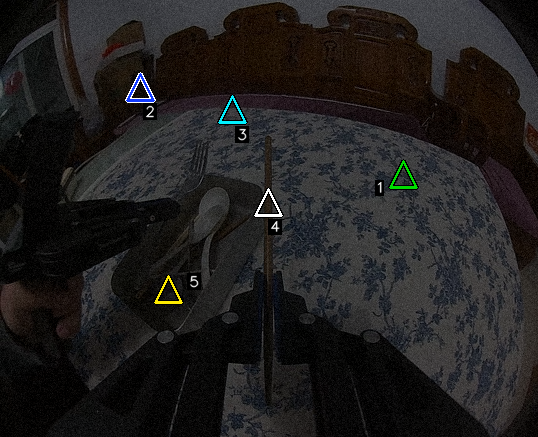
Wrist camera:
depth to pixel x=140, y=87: 124.5 cm.
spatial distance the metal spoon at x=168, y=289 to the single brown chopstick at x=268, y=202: 17.2 cm.
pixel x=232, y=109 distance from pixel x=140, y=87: 140.6 cm.
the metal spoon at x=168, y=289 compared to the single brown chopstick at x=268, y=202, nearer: The single brown chopstick.
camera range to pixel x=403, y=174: 34.4 cm.
